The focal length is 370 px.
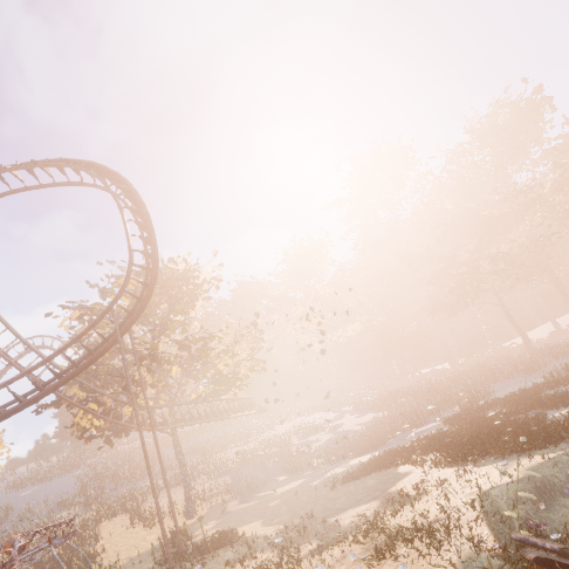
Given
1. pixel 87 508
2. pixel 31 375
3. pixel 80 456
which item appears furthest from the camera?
pixel 80 456

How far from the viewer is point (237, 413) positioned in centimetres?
3531

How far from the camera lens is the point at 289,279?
5998 cm

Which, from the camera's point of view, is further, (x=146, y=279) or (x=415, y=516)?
(x=146, y=279)

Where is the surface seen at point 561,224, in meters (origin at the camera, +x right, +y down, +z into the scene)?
(37.54, -8.03, 51.69)

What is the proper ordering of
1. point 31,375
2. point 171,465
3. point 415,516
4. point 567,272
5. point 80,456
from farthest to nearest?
point 567,272 > point 80,456 > point 171,465 > point 31,375 > point 415,516

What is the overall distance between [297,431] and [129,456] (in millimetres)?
29612

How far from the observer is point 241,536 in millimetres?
15814

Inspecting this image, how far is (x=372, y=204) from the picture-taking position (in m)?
64.6

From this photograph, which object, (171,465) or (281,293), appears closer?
(171,465)

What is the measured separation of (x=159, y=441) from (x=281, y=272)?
123 feet

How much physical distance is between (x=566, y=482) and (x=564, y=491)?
36cm

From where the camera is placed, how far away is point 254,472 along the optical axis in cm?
3237

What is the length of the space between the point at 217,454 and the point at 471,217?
45340 mm

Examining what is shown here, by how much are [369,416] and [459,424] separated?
2025 cm

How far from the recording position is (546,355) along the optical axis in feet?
140

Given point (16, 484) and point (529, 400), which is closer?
point (529, 400)

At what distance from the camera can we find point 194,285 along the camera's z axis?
104ft

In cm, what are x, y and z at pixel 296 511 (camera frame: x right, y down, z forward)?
(60, 1105, 1777)

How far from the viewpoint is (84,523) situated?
2990cm

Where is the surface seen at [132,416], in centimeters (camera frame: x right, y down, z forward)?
(-1131, 988, 2739)

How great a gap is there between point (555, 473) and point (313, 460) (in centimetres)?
2192

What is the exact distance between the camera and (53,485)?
4995 cm
